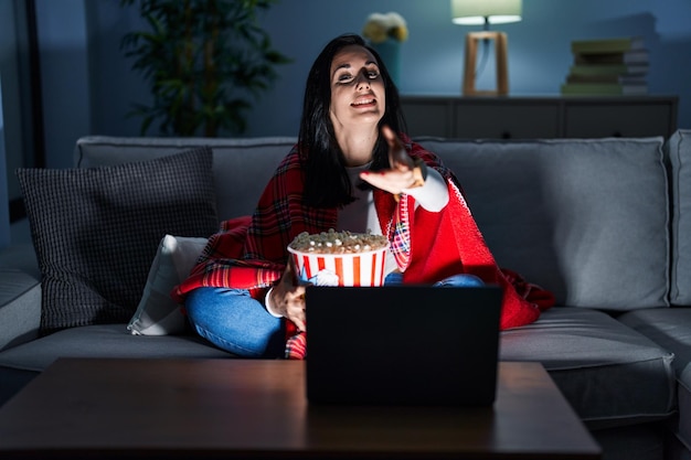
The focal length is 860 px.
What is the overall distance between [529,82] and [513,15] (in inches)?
22.1

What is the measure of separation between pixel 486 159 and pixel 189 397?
1.26 metres

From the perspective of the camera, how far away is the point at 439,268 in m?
1.89

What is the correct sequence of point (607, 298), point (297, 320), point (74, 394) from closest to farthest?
point (74, 394) < point (297, 320) < point (607, 298)

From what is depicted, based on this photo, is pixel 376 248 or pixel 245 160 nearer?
pixel 376 248

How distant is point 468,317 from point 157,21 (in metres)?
3.01

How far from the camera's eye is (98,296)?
2057mm

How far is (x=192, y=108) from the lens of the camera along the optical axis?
13.0 feet

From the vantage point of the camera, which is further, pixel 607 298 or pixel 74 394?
pixel 607 298

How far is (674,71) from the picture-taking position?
13.9 feet

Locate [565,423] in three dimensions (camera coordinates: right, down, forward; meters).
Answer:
(0.30, 0.26, 1.17)

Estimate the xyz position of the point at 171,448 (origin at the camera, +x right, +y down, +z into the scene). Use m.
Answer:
(-0.22, 0.28, 1.09)

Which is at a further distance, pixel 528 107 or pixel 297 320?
pixel 528 107

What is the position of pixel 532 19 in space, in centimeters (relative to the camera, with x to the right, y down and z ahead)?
(92, -104, 423)

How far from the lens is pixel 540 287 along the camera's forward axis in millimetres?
2166

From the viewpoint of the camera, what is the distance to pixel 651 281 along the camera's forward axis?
7.15ft

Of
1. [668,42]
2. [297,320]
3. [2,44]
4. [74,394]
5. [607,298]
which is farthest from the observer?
[668,42]

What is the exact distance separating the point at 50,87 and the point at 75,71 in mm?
137

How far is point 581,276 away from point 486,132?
177 cm

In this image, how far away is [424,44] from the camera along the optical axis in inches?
168

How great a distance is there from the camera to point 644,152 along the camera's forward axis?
2260 millimetres

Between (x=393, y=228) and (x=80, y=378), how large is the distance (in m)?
0.72

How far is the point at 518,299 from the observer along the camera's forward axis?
1946 millimetres
